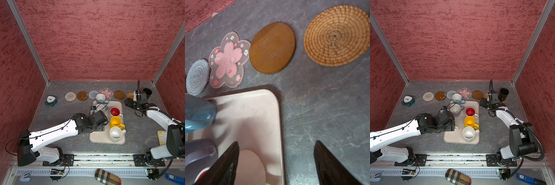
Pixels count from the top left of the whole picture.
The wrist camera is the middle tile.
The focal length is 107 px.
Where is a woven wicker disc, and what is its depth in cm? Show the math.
Pixel: (338, 35)
Edges: (322, 11), (354, 60)
Size in pixels = sqrt((354 - 322)**2 + (60 - 11)**2) = 59 px
Physical size ~ 10.6 cm
Depth = focal length * physical size / size in pixels = 107 * 10.6 / 59 = 19.2 cm
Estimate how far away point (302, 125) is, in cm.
19.1
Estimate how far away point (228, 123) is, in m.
0.25
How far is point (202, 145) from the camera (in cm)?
23.0
